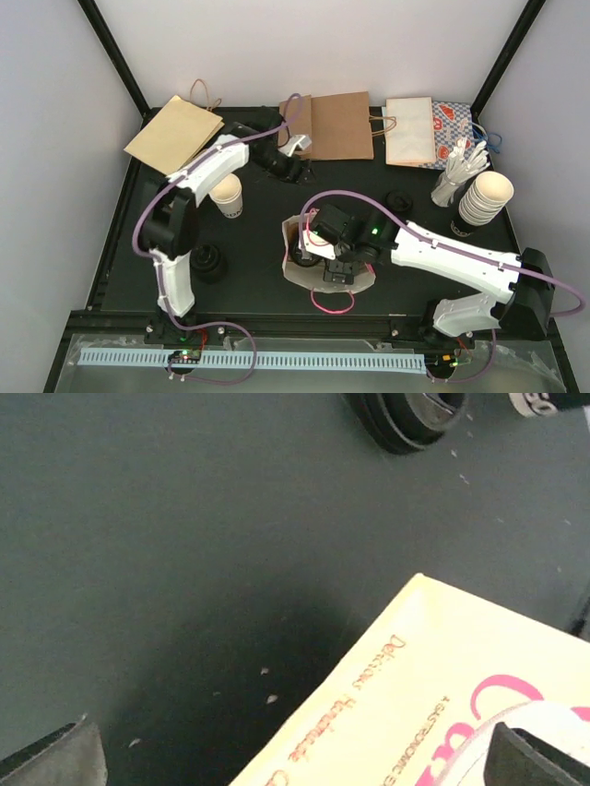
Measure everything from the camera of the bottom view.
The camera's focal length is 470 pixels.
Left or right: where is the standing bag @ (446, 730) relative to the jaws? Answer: right
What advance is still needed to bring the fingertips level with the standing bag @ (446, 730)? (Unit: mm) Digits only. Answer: 79
